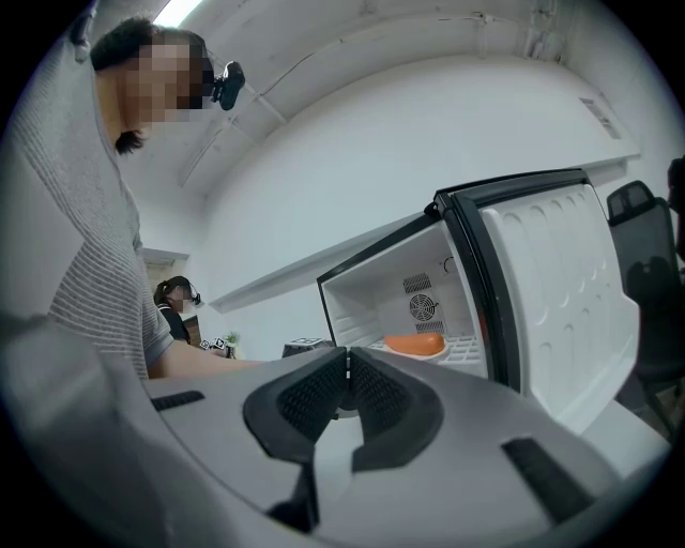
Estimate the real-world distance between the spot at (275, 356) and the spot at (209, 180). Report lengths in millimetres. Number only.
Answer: 2460
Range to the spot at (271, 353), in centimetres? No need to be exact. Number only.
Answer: 130
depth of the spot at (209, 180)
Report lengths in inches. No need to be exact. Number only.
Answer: 67
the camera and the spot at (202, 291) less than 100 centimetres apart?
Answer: Nope
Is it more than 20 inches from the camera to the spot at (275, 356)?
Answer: Yep
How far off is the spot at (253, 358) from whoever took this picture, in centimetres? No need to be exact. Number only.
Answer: 141
